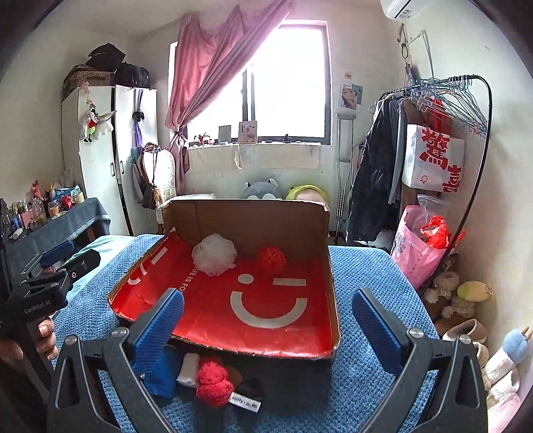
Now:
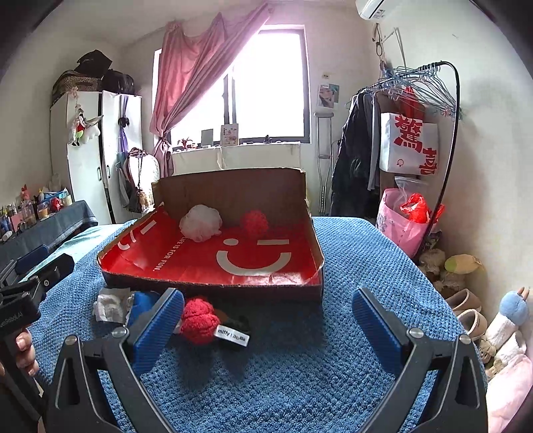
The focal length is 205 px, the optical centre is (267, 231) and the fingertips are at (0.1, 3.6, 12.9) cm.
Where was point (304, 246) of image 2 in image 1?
[321, 293]
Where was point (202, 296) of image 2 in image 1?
[216, 358]
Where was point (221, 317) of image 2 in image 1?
[235, 381]
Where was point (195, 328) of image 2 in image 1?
[211, 397]
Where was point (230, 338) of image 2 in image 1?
[243, 405]
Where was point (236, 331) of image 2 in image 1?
[249, 398]
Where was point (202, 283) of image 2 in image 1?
[216, 347]
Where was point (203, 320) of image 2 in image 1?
[219, 389]
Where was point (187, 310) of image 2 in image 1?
[202, 376]
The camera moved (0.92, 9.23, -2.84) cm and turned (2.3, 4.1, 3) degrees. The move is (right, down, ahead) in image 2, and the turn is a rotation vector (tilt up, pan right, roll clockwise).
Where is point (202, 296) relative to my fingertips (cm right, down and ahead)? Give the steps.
Match in image 1: (216, 358)
Lens distortion: too large to triangulate
Depth ≈ 24.0 cm
Right of the camera ≈ -8.2 cm
Down from the camera ≈ 8.2 cm
From the fingertips = (right, down, depth) - fingertips = (-8.2, 8.2, 24.0) - (0.1, 3.6, 12.9) = (-8.3, 4.6, 11.1) cm
Is that point where the fingertips would close? no
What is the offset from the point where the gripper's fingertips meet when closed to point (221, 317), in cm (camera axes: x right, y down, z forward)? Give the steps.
Match in image 1: (235, 381)
Lens distortion: too large to triangulate
Depth ≈ 22.7 cm
Right of the camera ≈ -5.5 cm
Down from the camera ≈ 10.4 cm
From the fingertips = (right, down, depth) - fingertips = (-5.5, 10.4, 22.7) - (0.1, 3.6, 12.9) = (-5.6, 6.8, 9.8) cm
Is that point where the fingertips would close? no
